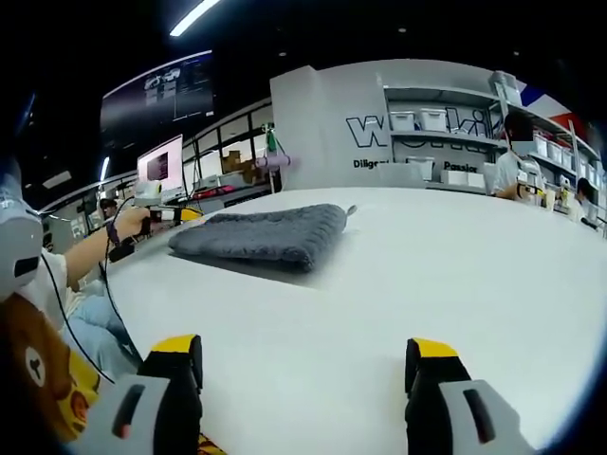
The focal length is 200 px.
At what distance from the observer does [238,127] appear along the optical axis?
3.76 m

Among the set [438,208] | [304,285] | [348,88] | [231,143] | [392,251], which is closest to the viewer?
[304,285]

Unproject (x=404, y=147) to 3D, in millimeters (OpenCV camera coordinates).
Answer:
(1307, -1280, 2184)

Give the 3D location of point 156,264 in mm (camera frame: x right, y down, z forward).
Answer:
(-315, 44, 340)

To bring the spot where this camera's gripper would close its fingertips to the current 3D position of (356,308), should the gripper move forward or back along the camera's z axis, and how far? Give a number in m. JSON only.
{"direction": "forward", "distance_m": 0.053}

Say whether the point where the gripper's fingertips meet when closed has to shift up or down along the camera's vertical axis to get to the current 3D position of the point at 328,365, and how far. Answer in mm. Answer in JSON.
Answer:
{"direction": "down", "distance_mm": 31}

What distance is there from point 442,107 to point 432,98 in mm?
252

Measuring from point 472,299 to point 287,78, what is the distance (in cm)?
341.0

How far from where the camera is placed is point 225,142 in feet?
13.30

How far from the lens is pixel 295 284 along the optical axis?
0.23m

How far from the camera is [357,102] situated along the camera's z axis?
2210mm

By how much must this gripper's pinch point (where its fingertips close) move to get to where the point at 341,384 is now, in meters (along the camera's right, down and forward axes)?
(0.013, 0.037, -0.021)

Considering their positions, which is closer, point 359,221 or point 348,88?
point 359,221

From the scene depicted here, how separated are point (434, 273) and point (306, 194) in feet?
2.87

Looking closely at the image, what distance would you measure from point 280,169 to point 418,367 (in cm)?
308.6

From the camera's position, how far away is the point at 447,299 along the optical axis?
0.532ft

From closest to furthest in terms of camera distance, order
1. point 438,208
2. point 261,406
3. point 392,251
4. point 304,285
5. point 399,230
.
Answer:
point 261,406, point 304,285, point 392,251, point 399,230, point 438,208

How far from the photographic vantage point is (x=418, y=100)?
69.69 inches

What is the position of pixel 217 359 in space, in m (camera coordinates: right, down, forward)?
(-0.071, 0.094, 0.133)

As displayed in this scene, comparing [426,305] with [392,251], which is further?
[392,251]

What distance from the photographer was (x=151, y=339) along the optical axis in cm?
14.6

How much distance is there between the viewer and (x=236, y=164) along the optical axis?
2.78 meters

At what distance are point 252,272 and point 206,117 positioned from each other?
2.295ft

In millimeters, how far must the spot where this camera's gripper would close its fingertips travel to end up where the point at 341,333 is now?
37

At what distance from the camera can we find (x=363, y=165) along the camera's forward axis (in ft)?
8.39

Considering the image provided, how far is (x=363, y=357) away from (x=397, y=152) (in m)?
2.76

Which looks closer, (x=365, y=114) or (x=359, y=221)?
(x=359, y=221)
